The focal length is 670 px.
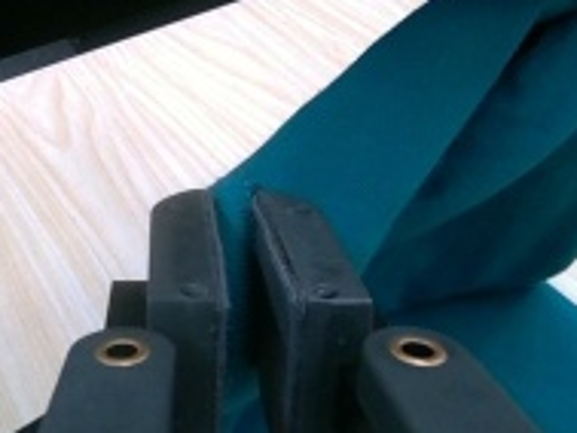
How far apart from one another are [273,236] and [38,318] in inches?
8.55

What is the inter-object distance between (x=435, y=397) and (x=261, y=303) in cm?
3.2

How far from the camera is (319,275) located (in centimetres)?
8.3

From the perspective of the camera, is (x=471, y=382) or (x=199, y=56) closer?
(x=471, y=382)

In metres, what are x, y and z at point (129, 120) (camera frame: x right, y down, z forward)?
(-0.092, -0.056, 0.374)

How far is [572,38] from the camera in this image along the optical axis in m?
0.17

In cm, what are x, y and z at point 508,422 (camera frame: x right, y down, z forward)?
(1.9, 1.9, 6.5)

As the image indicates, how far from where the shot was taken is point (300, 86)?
403 mm

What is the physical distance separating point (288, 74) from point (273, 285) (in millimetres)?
337

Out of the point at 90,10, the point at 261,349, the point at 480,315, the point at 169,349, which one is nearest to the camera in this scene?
the point at 169,349

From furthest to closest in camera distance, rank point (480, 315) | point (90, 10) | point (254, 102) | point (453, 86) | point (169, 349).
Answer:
point (90, 10) → point (254, 102) → point (480, 315) → point (453, 86) → point (169, 349)

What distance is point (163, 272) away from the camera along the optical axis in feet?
0.27

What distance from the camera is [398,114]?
0.15 metres

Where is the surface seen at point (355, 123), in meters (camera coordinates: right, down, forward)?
(0.014, -0.021, 0.151)

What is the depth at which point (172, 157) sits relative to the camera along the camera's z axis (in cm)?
35.5

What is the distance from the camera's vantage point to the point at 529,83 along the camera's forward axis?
0.18 meters

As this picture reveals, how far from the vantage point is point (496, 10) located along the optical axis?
0.16m

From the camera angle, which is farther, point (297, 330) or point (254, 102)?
point (254, 102)

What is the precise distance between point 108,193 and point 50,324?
0.271ft

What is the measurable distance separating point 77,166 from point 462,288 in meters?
0.20

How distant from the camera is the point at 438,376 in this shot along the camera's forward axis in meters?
0.07

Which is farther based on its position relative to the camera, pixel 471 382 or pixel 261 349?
pixel 261 349

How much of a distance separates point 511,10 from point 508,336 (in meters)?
0.16
